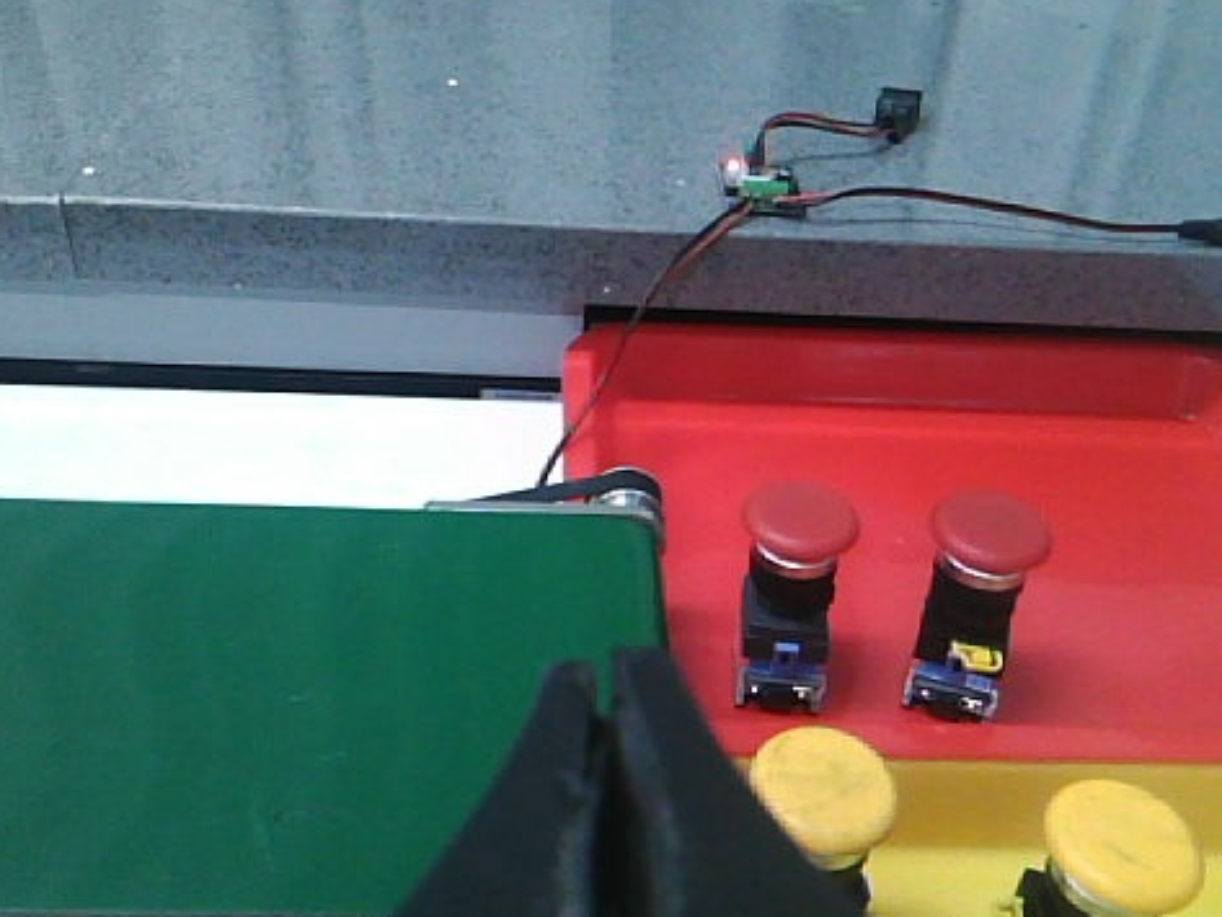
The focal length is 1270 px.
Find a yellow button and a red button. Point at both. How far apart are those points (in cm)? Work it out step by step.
Yellow button: at (1117, 840), depth ≈ 31.7 cm
Red button: at (802, 523), depth ≈ 41.0 cm
Gap in the image plane ≈ 9.4 cm
Depth gap = 41.0 − 31.7 = 9.3 cm
Straight-line distance = √(gap in the image plane² + depth gap²) = √(9.4² + 9.3²) = 13.2 cm
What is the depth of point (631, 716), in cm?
10.1
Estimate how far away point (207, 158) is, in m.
0.574
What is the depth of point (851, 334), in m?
0.589
